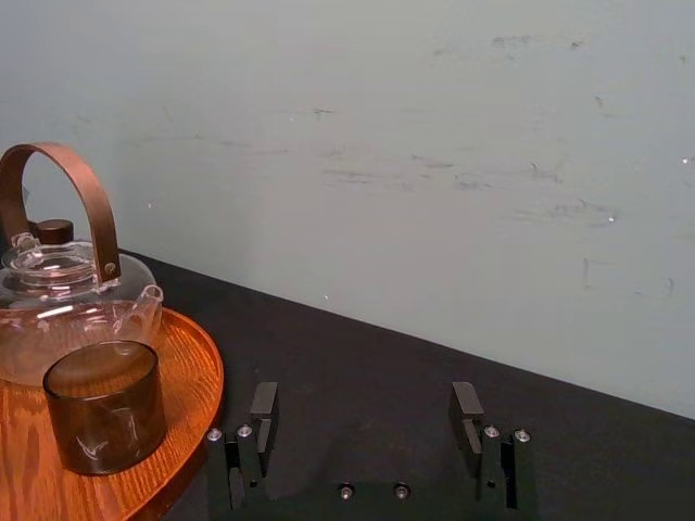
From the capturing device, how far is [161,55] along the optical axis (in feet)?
1.694

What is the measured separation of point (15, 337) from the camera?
0.318m

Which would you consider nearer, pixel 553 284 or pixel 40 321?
pixel 40 321

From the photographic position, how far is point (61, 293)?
1.072 feet

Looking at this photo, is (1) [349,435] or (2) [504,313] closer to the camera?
(1) [349,435]

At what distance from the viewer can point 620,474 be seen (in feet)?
0.951

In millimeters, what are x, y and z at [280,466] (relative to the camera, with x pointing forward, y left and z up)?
(284, 46, -133)

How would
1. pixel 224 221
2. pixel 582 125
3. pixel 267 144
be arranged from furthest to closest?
1. pixel 224 221
2. pixel 267 144
3. pixel 582 125

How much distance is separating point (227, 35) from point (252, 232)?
0.728 ft

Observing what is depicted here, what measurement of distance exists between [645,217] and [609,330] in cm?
10.1

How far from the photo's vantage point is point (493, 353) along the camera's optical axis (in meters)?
0.427

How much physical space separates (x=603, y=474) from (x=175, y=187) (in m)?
0.553

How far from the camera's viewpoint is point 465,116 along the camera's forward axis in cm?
37.6

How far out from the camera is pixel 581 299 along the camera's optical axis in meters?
0.375

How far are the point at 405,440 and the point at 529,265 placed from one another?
0.631 feet

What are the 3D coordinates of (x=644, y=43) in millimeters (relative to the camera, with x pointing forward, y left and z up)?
(306, -213, 162)

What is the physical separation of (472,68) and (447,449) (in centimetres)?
30.8

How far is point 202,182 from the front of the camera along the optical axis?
21.42 inches

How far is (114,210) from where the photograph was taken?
2.109 feet

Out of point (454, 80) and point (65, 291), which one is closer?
point (65, 291)

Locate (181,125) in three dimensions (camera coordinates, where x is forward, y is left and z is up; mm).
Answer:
(533, 211, 178)

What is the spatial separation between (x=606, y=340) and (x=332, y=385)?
24.4 centimetres

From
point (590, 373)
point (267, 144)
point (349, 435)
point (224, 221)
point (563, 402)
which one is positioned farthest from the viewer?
point (224, 221)
